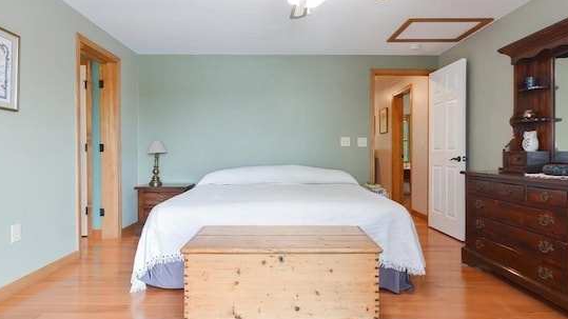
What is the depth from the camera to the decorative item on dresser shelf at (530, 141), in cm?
257.4
